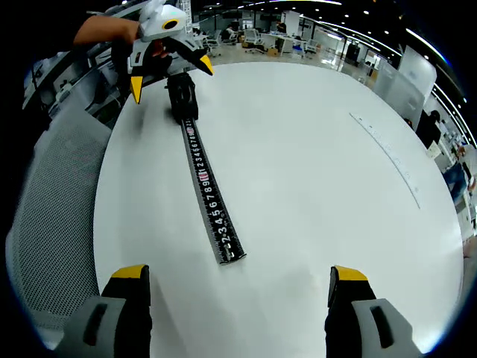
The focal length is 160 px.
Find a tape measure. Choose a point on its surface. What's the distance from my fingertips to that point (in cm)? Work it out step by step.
Where the fingertips would meet: pixel (245, 261), depth: about 12.5 cm
Tape measure: pixel (234, 253), depth: about 14.7 cm
Ahead = object depth - fingertip depth = 14.7 - 12.5 = 2.2 cm
Right of the fingertips: about -1.0 cm
Down from the fingertips: about 0.1 cm
Total distance = sqrt(ahead^2 + right^2 + down^2) = sqrt(2.2^2 + (-1.0)^2 + 0.1^2) = 2.4 cm
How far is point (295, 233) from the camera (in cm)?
15.9
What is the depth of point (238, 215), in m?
0.172
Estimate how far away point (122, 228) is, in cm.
16.3
